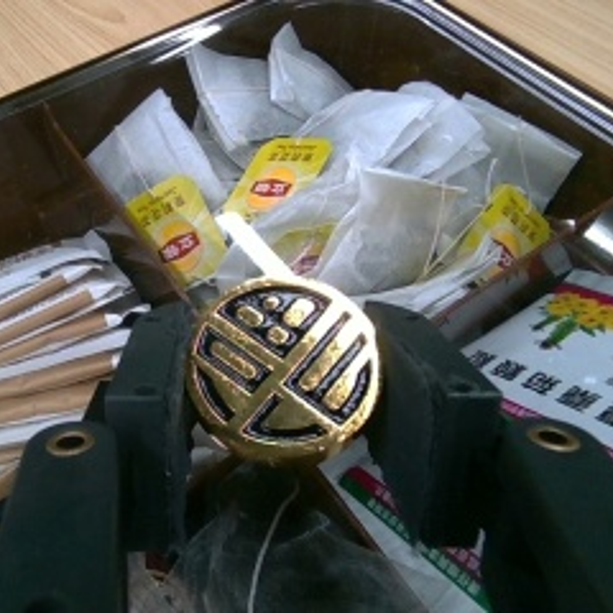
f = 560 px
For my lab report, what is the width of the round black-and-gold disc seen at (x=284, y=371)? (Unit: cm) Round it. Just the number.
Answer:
3
